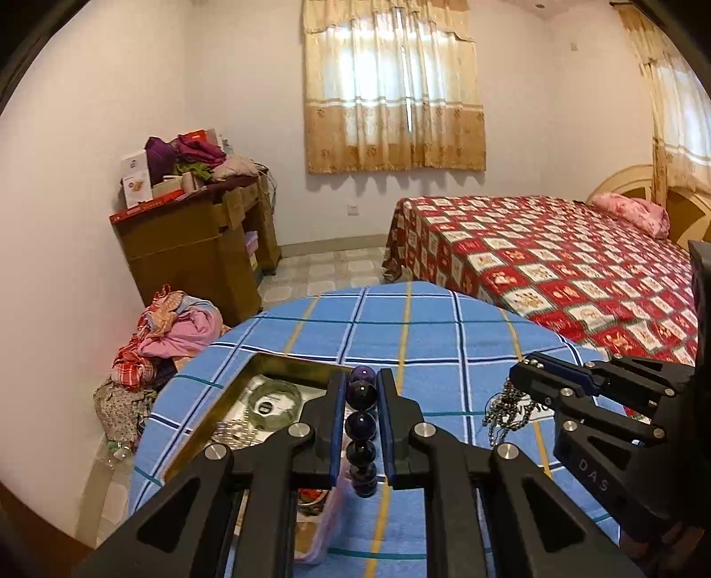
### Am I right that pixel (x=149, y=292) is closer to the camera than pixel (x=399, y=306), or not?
no

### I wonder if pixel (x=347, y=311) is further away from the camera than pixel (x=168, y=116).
no

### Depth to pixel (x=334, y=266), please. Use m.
2.094 m

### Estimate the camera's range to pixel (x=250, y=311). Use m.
1.421 m

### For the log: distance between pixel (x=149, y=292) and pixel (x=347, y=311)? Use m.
1.259 m

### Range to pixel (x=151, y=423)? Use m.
0.249 m

